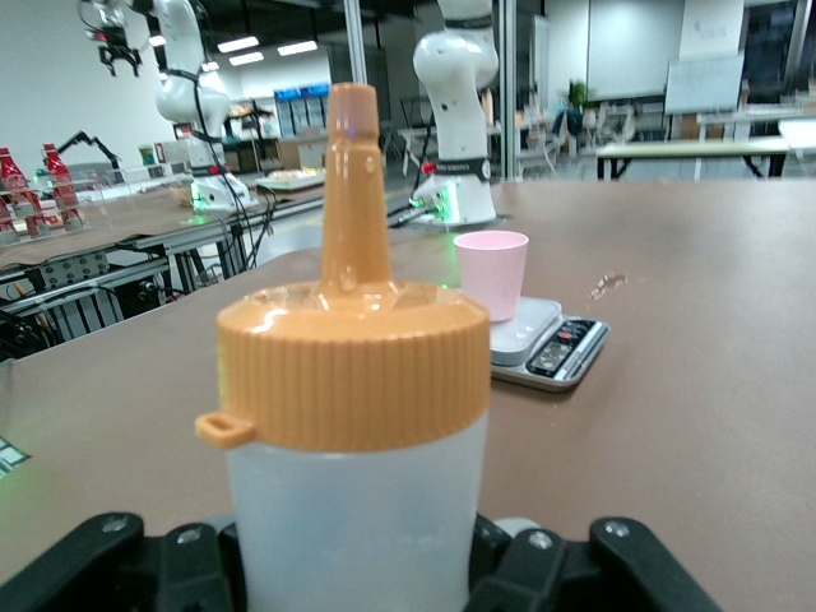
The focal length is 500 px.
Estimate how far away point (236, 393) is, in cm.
8.8
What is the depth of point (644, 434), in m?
0.388
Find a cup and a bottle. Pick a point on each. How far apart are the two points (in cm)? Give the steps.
Cup: at (491, 255), depth ≈ 48.0 cm
Bottle: at (349, 423), depth ≈ 8.2 cm
Difference in the image plane ≈ 11.3 cm
Depth difference = 48.0 − 8.2 = 39.8 cm
Straight-line distance = √(difference in the image plane² + depth difference²) = √(11.3² + 39.8²) = 41.4 cm
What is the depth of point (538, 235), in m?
1.003
